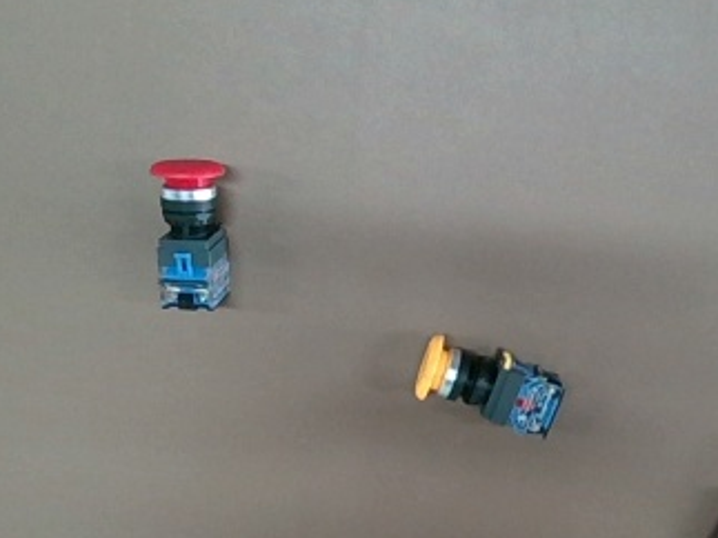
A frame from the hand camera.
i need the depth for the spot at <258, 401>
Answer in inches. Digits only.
20.5
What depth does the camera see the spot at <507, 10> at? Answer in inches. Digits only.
18.3
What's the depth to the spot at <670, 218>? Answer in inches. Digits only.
18.6
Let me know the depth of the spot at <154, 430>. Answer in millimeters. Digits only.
534
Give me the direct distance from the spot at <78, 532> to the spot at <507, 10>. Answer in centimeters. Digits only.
40.7
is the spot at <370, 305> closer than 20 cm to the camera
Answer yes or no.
no
